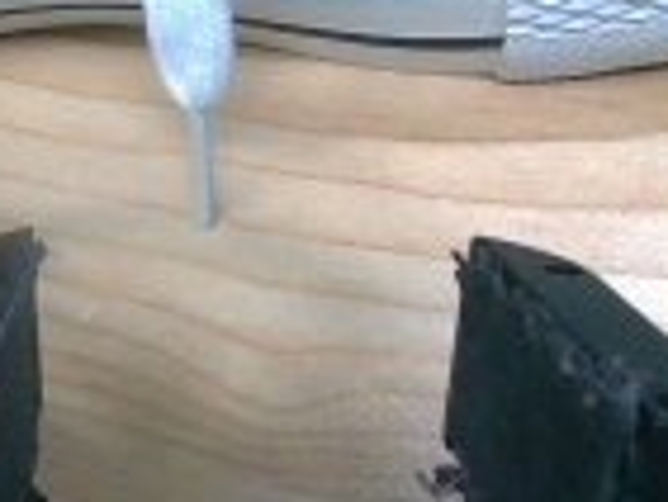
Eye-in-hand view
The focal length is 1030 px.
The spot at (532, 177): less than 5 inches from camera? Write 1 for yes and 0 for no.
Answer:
0
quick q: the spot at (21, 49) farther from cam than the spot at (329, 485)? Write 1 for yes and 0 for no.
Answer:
1
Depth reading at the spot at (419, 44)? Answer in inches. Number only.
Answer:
6.3
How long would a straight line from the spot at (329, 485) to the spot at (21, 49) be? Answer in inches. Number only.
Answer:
3.6
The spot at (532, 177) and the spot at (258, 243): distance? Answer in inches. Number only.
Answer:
1.7
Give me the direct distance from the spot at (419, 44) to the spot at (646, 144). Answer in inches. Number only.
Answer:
1.5
